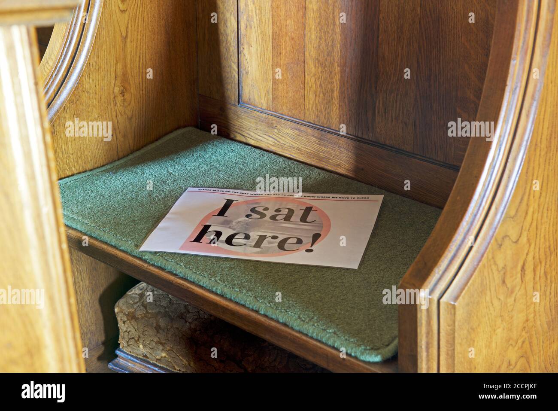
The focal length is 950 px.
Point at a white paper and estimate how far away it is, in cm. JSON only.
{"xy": [268, 226], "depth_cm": 130.8}
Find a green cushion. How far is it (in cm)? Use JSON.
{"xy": [255, 281], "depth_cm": 119.0}
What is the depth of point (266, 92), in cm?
153.0
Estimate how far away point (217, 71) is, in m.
1.587
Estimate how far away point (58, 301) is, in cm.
81.9
